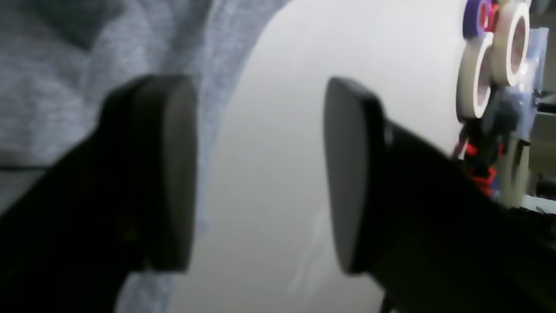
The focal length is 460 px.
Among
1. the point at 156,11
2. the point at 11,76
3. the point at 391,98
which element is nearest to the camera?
the point at 11,76

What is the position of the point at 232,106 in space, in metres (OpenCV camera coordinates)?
(-0.023, -0.025, 0.223)

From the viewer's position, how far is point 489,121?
0.68 metres

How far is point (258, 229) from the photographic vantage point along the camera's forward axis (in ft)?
0.87

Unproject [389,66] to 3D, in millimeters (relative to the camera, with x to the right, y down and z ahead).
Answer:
(95, -77, 393)

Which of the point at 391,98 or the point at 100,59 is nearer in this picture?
the point at 100,59

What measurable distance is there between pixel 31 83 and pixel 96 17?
27 millimetres

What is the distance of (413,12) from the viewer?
42.2 centimetres

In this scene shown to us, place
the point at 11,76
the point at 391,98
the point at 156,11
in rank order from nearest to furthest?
the point at 11,76
the point at 156,11
the point at 391,98

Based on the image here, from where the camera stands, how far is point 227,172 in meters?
0.23

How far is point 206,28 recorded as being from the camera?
0.18 m

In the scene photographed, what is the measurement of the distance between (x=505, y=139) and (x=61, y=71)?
0.72 meters

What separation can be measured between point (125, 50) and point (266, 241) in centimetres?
16.0

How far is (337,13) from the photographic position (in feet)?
0.97

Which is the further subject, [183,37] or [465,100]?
[465,100]

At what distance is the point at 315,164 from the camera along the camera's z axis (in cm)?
31.2

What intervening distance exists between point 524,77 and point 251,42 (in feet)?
2.17

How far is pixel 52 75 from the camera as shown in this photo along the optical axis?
0.13 metres

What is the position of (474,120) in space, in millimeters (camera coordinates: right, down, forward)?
(287, -53, 680)

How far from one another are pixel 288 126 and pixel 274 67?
0.133 ft

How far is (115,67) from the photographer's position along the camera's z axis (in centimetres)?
14.6

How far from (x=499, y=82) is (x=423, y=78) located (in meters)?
0.25

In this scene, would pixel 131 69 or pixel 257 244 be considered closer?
pixel 131 69
